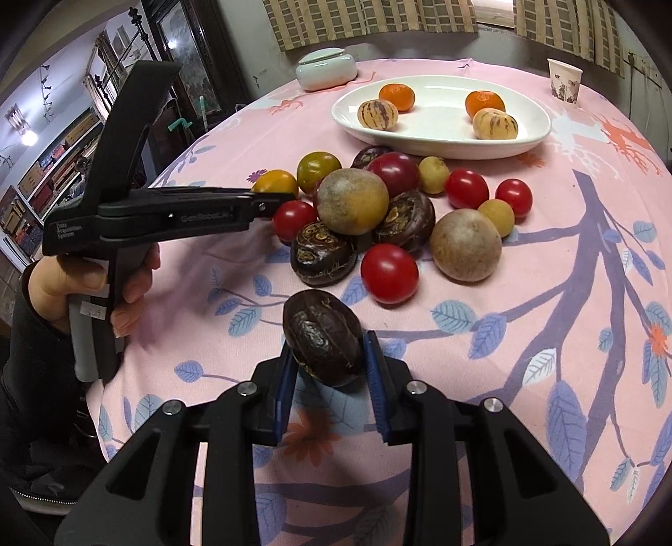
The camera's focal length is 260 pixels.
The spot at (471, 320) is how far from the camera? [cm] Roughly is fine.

Its depth is about 12 centimetres.

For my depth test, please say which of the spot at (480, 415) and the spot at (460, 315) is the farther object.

The spot at (460, 315) is deeper.

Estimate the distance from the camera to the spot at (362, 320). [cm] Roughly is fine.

I'd estimate 14 centimetres.

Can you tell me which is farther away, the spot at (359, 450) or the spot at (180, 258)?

Farther: the spot at (180, 258)

